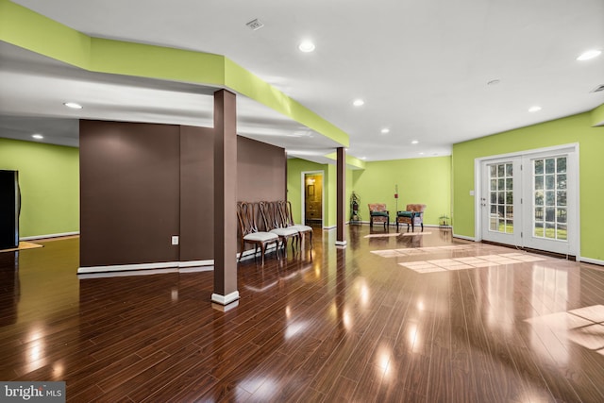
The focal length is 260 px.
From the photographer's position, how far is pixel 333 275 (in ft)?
12.9

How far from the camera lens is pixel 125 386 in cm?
163

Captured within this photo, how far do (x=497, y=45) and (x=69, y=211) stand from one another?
9.72m

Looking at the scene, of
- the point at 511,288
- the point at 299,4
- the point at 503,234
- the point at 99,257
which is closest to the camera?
the point at 299,4

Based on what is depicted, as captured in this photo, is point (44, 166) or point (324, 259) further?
point (44, 166)

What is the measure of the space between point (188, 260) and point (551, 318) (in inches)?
188

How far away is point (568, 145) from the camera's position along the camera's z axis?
15.8 feet

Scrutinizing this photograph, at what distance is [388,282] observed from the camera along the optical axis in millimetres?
3580

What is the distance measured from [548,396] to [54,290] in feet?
16.4

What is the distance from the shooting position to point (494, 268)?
425cm

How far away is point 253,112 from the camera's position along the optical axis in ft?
11.9

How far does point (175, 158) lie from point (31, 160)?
16.4 feet

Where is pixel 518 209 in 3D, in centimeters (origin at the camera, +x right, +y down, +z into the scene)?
(486, 19, 575)

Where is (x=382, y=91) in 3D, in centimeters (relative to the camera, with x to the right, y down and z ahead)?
(118, -162, 375)

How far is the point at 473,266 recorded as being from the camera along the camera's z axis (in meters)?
4.37

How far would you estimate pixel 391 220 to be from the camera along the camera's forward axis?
10508 mm

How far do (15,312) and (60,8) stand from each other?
298 cm

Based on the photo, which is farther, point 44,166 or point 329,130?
point 44,166

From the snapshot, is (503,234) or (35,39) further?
(503,234)

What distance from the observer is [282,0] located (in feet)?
6.61

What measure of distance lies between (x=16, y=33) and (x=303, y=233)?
4.72m

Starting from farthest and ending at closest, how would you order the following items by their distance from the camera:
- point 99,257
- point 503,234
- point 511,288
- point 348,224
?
point 348,224 > point 503,234 > point 99,257 > point 511,288

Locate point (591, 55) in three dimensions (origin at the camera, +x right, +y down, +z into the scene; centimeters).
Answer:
(316, -160, 279)
